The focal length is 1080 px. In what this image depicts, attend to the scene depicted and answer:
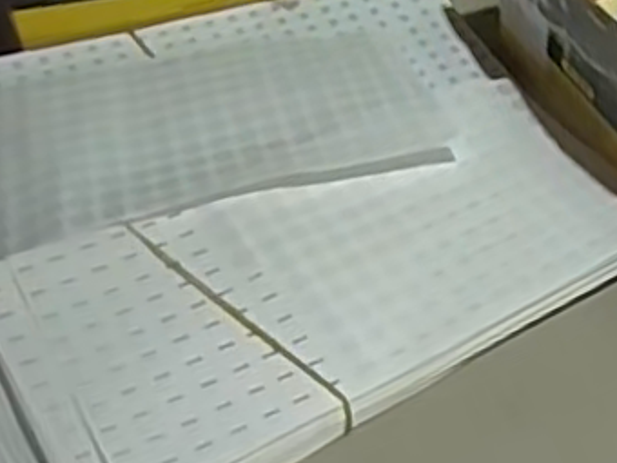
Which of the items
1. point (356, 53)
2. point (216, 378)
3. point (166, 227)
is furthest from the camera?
point (356, 53)

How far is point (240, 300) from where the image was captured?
1.368 feet

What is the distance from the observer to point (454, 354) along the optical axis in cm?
39.4

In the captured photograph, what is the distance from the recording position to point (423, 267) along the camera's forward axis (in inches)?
16.61

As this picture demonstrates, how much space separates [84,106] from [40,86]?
0.04 meters

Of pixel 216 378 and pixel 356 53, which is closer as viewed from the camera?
pixel 216 378

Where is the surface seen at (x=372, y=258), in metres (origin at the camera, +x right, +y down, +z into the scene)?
(0.026, 0.011, 0.430)

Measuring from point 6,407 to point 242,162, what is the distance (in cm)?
13.4

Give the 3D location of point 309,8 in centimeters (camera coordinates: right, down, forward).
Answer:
(0.1, -12.0, 58.8)

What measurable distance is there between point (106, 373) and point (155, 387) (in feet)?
0.07

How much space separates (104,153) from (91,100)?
1.91 inches

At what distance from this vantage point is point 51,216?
1.518ft

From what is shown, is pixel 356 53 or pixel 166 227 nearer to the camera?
pixel 166 227

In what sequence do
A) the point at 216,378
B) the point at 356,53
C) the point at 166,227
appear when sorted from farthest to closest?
the point at 356,53, the point at 166,227, the point at 216,378

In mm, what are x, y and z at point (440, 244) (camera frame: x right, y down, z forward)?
(53, 5, 430)

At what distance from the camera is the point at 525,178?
0.45 meters

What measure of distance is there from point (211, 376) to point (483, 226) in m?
0.12

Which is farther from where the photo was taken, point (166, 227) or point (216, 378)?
point (166, 227)

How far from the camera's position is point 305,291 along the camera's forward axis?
0.42 meters

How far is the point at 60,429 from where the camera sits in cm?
38.8

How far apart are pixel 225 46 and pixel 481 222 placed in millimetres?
184

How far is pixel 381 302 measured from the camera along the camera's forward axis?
411 mm

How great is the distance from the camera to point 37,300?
1.406 ft
